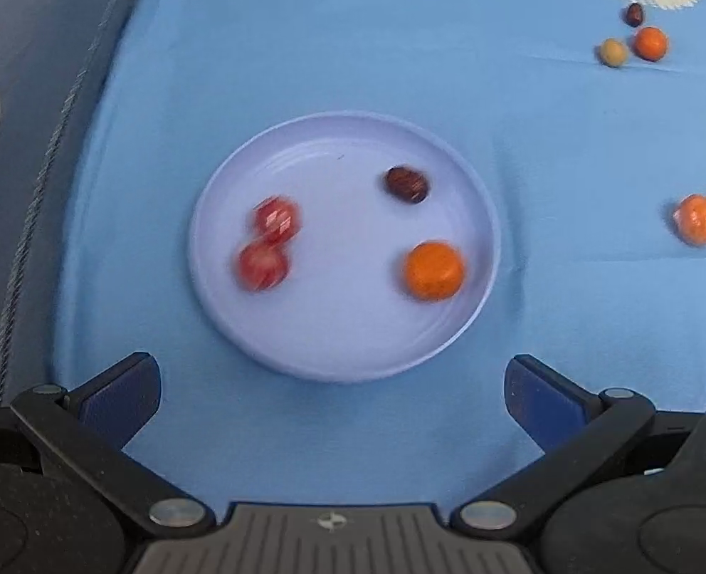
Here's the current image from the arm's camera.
Is pixel (166, 137) at a shallower depth than the plate at (445, 325)? Yes or no?
No.
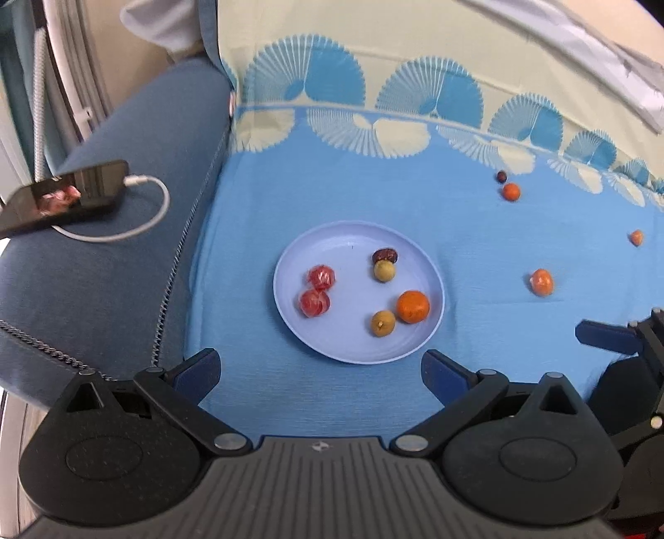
Is the dark date at (501, 176) at a shallower depth than the pale blue plate at (328, 344)? Yes or no?
No.
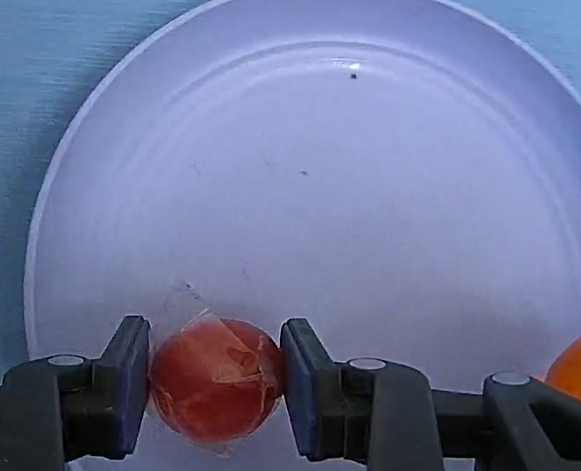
Is the plate at (417, 78) at a shallower depth than the red fruit at (218, 380)? Yes or no?
No.
